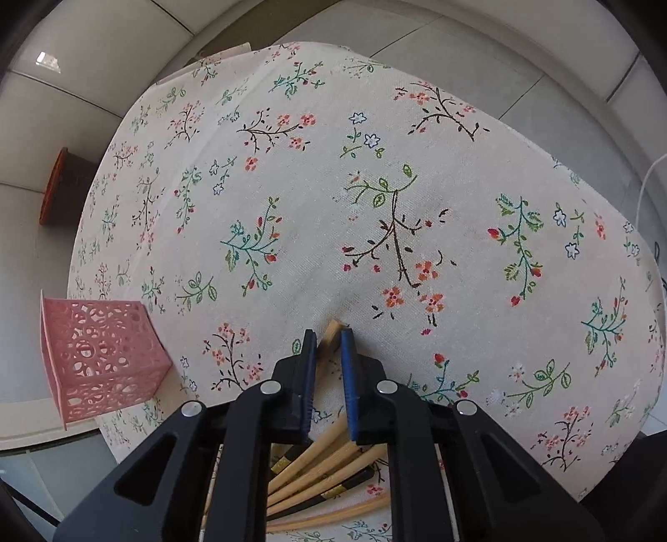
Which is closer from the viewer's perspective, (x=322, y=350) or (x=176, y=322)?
(x=322, y=350)

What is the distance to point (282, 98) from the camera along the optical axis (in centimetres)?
14.8

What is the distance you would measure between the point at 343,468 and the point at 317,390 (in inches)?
2.05

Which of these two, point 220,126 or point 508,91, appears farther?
point 508,91

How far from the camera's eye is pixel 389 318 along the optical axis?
12.1cm

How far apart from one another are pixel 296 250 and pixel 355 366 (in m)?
0.071

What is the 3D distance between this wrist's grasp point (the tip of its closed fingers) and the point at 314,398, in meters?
0.033

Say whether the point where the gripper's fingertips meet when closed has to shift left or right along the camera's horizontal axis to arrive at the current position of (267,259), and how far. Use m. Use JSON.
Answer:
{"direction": "left", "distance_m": 0.036}

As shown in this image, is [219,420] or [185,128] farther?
[185,128]

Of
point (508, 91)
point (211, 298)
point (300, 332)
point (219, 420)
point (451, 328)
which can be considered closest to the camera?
point (219, 420)

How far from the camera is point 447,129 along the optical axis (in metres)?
0.113

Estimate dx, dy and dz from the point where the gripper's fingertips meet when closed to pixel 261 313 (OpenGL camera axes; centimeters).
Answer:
(-4.0, 1.5, -1.3)

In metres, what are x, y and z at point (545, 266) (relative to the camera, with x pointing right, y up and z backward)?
(0.109, 0.005, -0.095)

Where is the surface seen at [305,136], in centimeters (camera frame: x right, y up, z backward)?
(-1.4, 8.4, -14.0)

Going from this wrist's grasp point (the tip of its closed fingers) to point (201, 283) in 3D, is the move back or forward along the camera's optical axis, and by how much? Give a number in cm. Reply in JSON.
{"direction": "forward", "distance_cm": 3.0}

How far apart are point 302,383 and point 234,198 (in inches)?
4.85

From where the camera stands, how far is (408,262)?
0.119 metres

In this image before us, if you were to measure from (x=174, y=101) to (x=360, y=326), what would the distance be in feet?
0.935

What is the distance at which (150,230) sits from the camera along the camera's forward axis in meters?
0.184

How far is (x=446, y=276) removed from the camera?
11.3 cm

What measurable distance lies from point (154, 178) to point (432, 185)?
0.233 m

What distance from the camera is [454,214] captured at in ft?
0.368

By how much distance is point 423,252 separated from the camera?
0.383 ft

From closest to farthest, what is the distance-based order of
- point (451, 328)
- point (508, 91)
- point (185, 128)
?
point (451, 328) < point (185, 128) < point (508, 91)

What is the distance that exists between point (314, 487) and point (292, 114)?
242 mm

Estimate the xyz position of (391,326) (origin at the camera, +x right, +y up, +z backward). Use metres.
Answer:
(0.030, -0.025, -0.120)

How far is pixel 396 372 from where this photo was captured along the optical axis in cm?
11.8
